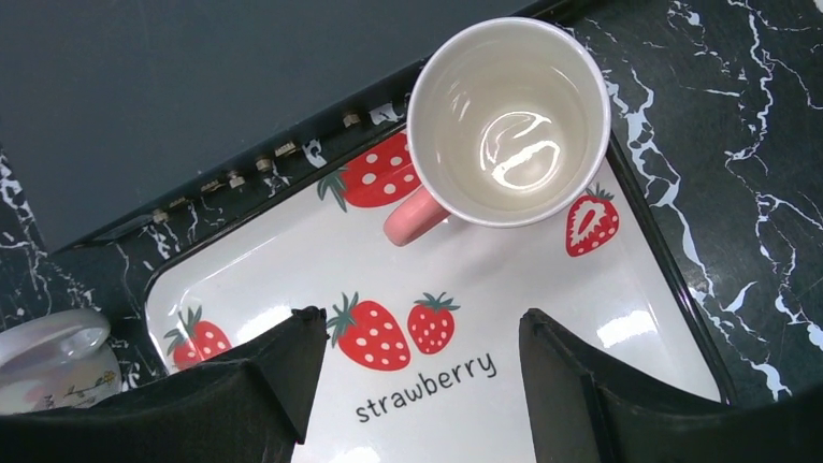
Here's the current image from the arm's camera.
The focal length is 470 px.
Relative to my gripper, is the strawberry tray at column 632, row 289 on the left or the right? Right.
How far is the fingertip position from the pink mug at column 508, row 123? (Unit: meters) Approximately 0.173 m.
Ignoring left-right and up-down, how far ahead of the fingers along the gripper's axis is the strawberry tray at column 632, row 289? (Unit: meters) Approximately 0.085 m.
